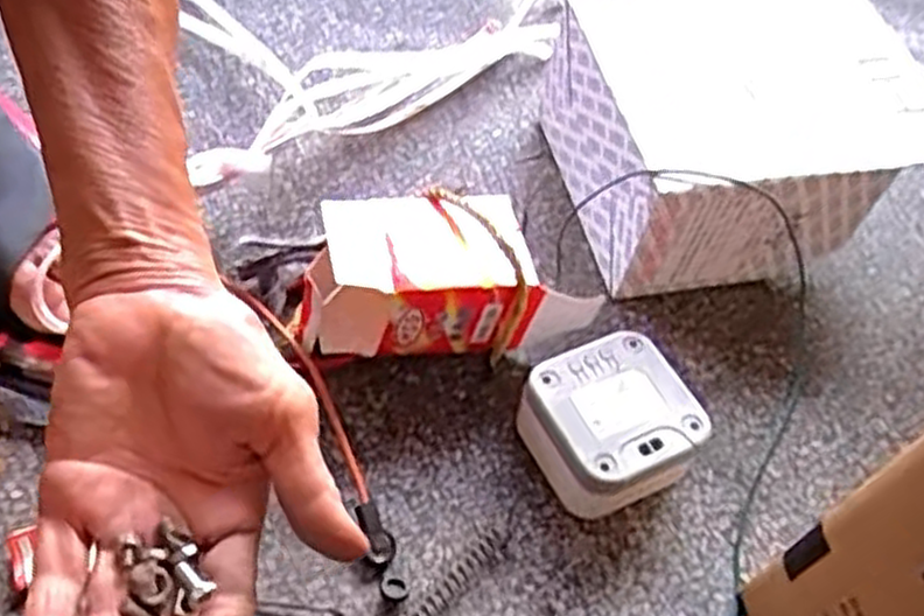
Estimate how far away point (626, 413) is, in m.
0.415
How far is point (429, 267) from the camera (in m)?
0.433
